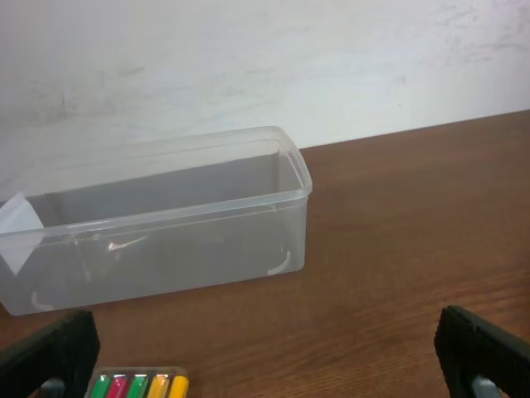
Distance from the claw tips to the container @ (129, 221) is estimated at 23 cm.
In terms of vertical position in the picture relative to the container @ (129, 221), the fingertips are further down.
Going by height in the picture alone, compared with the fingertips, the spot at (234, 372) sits lower.
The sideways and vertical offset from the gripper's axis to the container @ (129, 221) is 12 cm to the left and 7 cm down.
